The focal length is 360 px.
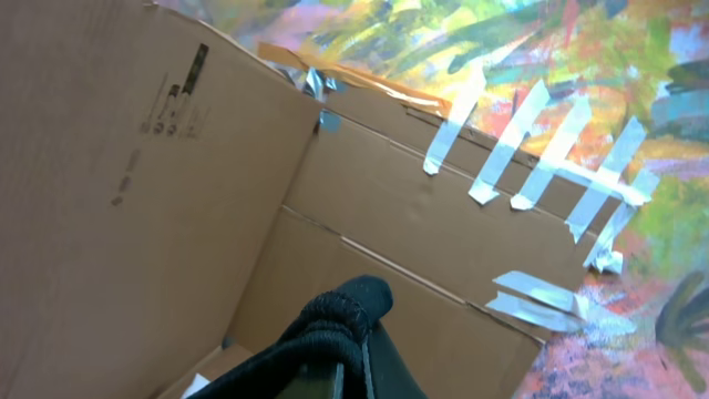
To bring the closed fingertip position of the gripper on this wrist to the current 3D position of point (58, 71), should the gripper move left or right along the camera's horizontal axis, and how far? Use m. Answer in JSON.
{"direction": "left", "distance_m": 0.241}

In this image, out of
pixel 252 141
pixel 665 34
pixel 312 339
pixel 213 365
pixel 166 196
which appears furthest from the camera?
pixel 213 365

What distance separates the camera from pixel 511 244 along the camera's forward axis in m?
0.925

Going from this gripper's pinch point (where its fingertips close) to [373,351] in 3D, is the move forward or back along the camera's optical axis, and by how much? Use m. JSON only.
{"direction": "back", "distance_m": 0.025}

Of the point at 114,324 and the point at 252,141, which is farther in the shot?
the point at 252,141

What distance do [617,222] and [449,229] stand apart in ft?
1.307

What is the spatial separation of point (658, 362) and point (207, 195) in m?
1.088

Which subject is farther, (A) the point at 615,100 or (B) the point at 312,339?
(A) the point at 615,100

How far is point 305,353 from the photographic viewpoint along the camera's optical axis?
0.079m

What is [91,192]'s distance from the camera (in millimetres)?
387

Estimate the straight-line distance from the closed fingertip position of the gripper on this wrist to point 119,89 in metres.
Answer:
0.375

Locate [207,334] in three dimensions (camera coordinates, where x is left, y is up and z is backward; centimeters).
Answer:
(40.6, -36.7, -98.2)

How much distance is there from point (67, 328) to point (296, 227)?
629 millimetres

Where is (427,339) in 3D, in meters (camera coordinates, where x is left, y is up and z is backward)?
(-0.197, -0.384, -0.989)

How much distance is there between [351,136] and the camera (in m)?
1.005

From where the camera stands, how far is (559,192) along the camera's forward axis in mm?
891

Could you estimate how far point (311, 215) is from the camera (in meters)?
1.039

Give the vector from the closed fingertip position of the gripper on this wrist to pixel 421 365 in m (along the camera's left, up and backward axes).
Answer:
(-0.184, -0.425, -0.901)

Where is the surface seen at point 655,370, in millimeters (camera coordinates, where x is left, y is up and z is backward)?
(-722, -411, -859)

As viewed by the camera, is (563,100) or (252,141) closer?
(252,141)

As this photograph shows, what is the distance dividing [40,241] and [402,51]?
875 millimetres

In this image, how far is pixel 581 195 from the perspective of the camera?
0.880m

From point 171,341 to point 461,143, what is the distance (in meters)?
0.839

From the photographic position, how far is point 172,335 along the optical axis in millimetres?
772

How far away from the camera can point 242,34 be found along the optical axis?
1.051 meters

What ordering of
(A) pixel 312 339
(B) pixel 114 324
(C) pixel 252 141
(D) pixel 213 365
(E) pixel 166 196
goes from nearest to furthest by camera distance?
(A) pixel 312 339 → (E) pixel 166 196 → (B) pixel 114 324 → (C) pixel 252 141 → (D) pixel 213 365

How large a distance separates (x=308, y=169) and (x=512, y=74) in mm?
594
